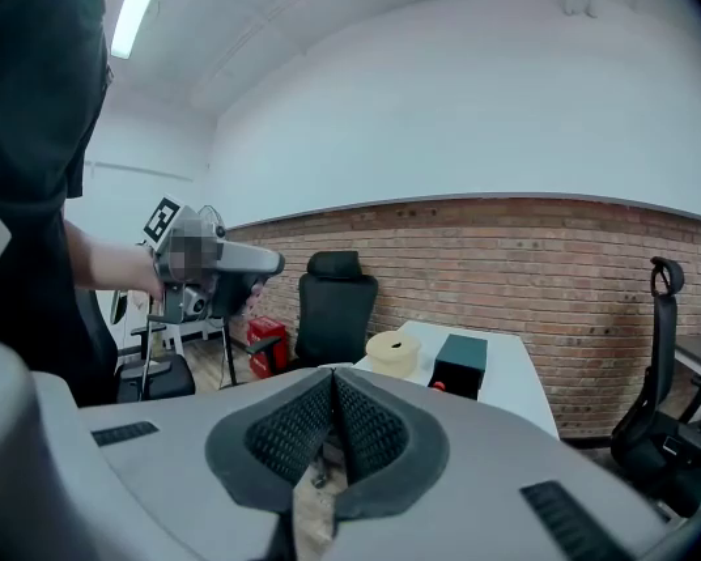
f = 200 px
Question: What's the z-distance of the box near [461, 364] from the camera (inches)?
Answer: 21.3 inches

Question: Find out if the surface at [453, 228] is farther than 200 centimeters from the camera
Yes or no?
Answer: no

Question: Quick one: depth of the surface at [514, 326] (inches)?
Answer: 35.5 inches

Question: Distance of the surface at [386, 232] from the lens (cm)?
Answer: 121.6 centimeters

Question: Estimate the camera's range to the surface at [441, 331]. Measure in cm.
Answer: 100.0 centimeters

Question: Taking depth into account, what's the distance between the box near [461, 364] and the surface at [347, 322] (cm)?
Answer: 73.3 centimeters

